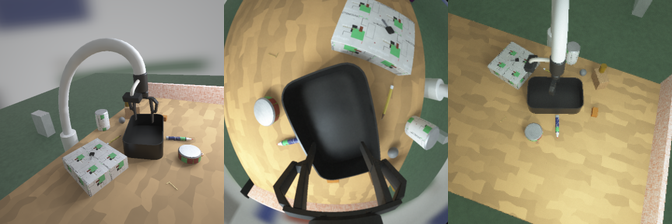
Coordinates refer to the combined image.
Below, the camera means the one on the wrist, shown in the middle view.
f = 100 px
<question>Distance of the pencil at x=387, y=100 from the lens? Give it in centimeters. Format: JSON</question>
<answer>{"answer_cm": 24.6}</answer>
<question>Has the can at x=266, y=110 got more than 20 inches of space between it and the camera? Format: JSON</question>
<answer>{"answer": false}</answer>
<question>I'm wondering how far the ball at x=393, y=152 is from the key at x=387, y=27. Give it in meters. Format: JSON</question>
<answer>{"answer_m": 0.353}</answer>
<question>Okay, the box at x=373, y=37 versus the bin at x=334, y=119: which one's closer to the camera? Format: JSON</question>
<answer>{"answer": "box"}</answer>
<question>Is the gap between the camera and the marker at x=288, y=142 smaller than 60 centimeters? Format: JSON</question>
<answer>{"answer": true}</answer>
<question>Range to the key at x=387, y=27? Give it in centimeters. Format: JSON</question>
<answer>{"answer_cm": 14.6}</answer>
